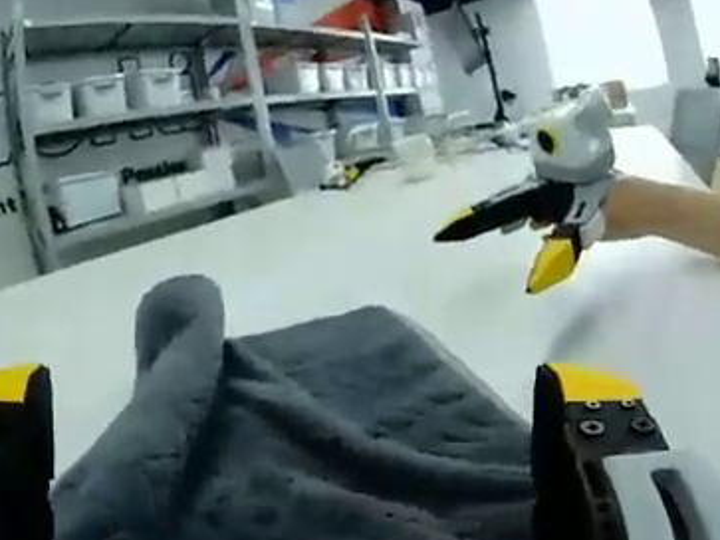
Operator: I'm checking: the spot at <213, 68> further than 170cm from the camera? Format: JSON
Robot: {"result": true}
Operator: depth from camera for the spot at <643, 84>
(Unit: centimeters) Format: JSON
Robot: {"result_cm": 445.1}
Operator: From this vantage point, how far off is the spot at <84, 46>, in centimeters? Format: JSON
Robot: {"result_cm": 192.5}
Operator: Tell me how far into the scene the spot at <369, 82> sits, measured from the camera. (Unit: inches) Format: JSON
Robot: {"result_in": 144.7}
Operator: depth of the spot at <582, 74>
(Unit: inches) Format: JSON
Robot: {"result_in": 196.4}
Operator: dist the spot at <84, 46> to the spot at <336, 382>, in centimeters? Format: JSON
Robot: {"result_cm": 274.3}
